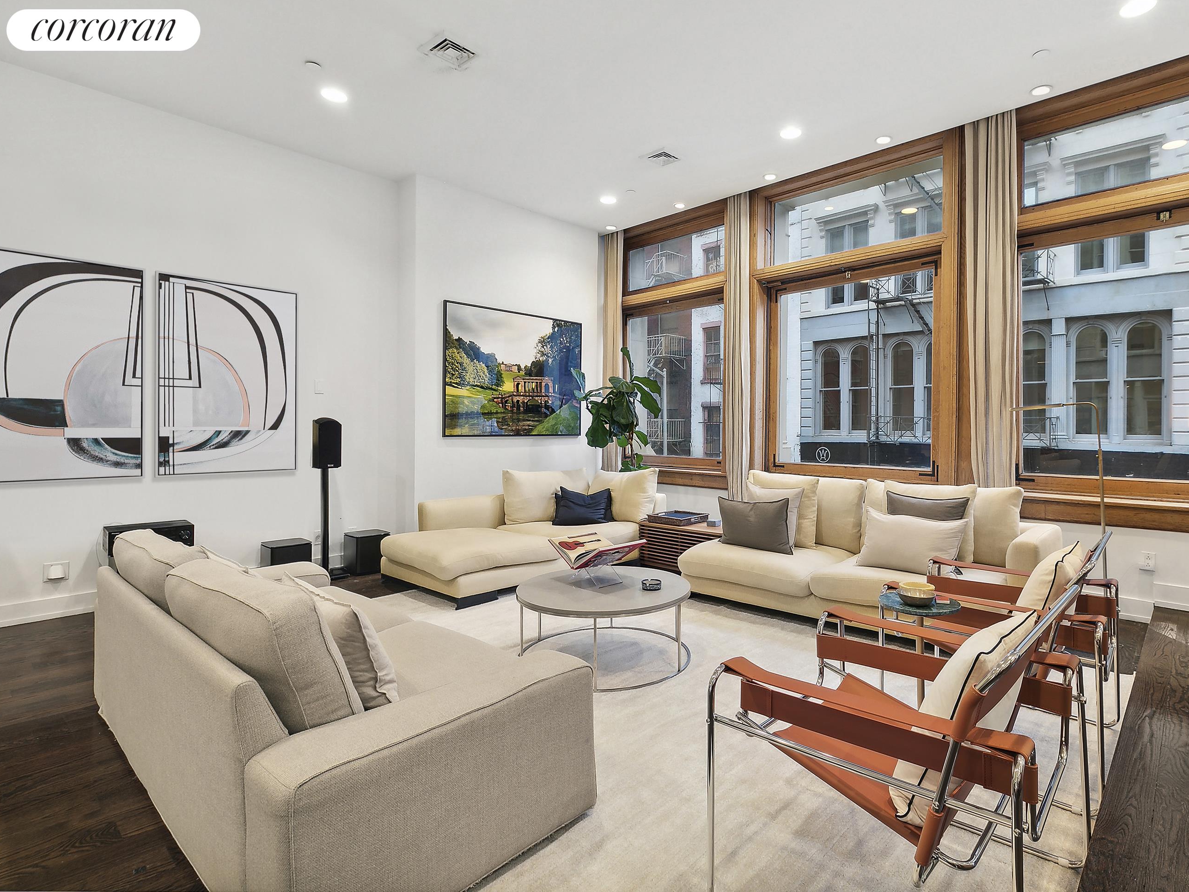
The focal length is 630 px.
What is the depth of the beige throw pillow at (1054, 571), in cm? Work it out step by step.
Endpoints: (1078, 541), (1028, 607)
True span ≈ 25.3 cm
Span in pixels = √((1078 - 1028)² + (607 - 541)²) = 83 px
Distance from the camera = focal length × true span / span in pixels = 630 × 25.3 / 83 = 192.0 cm
